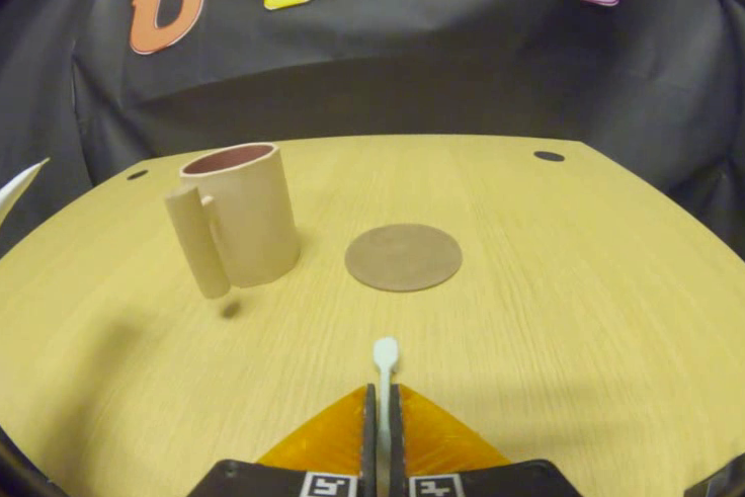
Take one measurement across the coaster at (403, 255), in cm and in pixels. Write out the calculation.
Real span ≈ 9.5 cm
Edge pixels: (345, 262), (461, 253)
Apparent span = √((461 - 345)² + (262 - 253)²) = 116 px
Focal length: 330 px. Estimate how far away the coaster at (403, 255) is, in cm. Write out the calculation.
Depth = focal length × real span / apparent span = 330 × 9.5 / 116 = 27.0 cm
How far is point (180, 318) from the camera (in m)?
0.205
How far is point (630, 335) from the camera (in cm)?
16.7
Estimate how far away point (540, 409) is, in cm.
13.5
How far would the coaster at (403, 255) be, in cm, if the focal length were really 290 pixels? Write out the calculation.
Depth = focal length × real span / apparent span = 290 × 9.5 / 116 = 23.8 cm
